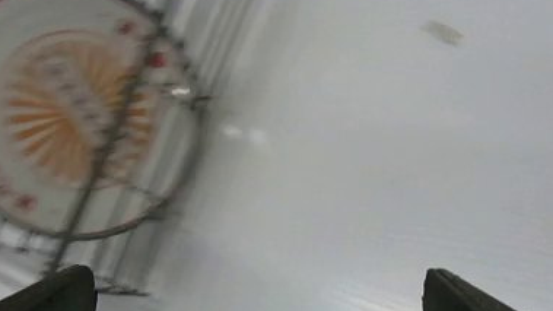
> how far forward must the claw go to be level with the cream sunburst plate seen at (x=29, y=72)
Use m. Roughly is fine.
0.26
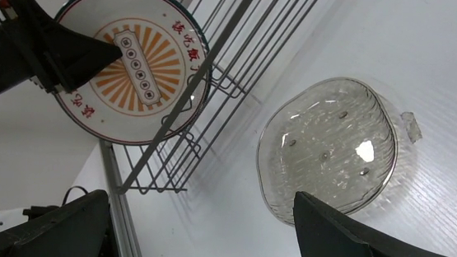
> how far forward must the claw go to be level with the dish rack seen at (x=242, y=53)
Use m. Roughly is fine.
0.34
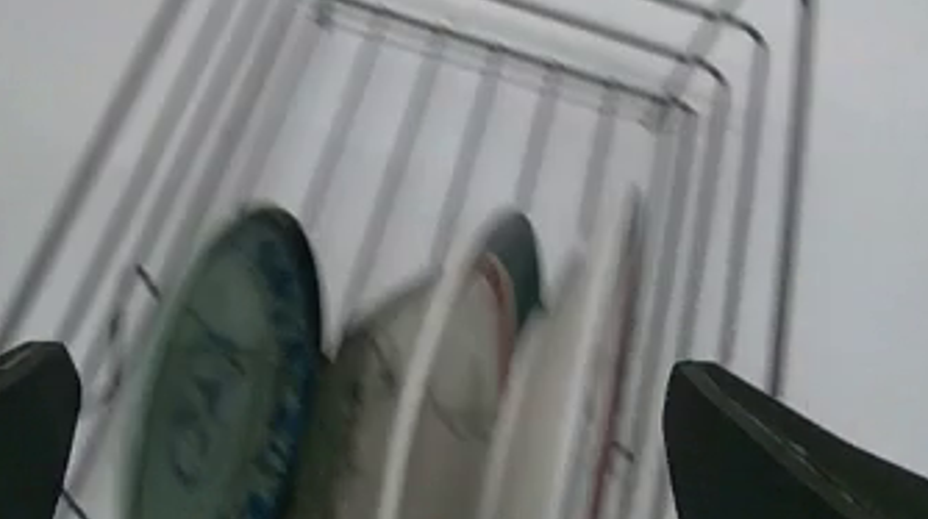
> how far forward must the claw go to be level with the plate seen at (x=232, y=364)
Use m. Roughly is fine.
0.13
